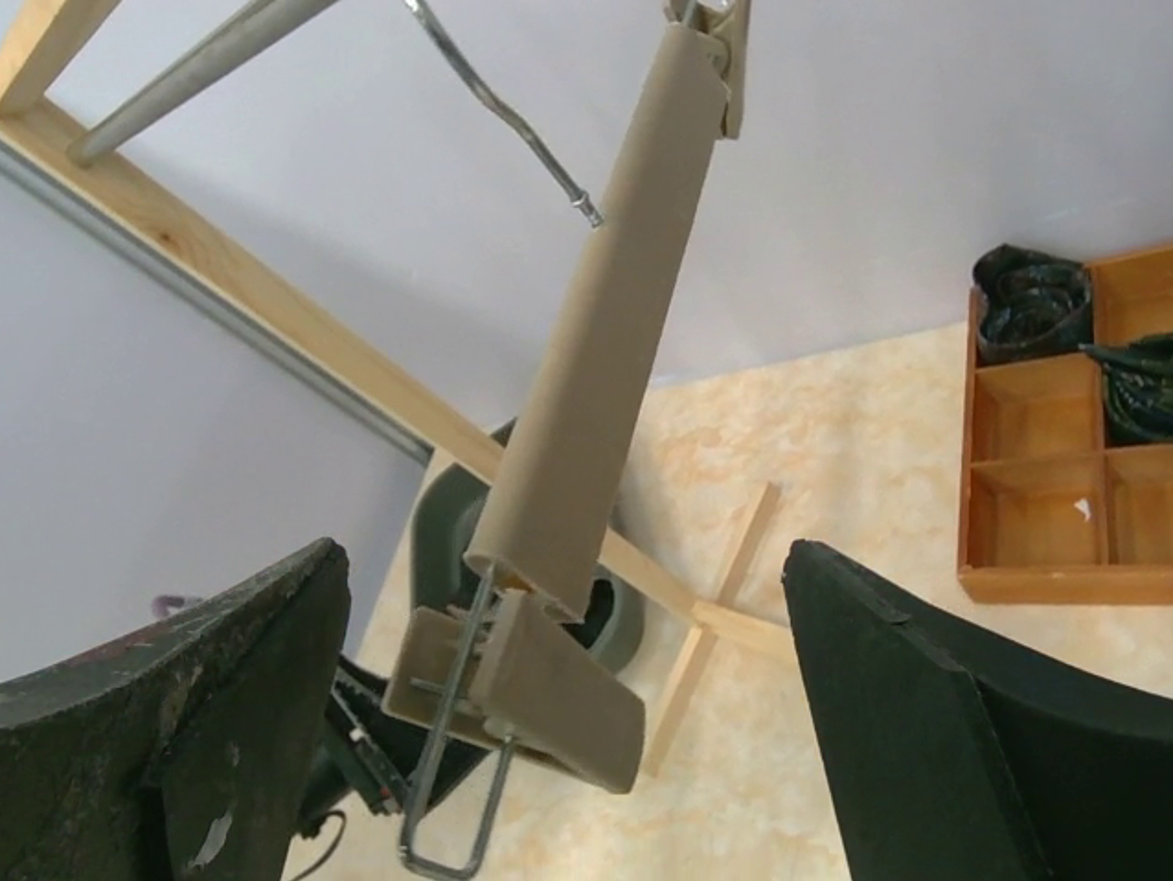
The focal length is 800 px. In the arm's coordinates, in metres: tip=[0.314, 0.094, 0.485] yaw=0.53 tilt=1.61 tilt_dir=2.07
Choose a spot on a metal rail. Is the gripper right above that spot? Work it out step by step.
Metal rail: at (182, 72)
Going straight down, the gripper lands at: (573, 556)
Offset right in the image ≈ -0.079 m
Offset up in the image ≈ 0.153 m
Image right, in the arm's axes = (cos(yaw), sin(yaw)) = (cos(0.53), sin(0.53)) = (0.863, 0.506)
Image up, in the arm's axes = (-sin(yaw), cos(yaw)) = (-0.506, 0.863)
Move = offset right × image right + offset up × image up = -0.079 × (0.863, 0.506) + 0.153 × (-0.506, 0.863) = (-0.146, 0.092) m
Target = tip + move = (0.314, 0.094) + (-0.146, 0.092) = (0.168, 0.186) m
Length of the move = √((-0.146)² + 0.092²) = 0.173 m
Lined up (within 0.02 m)? 0.173 ≥ 0.02, so no
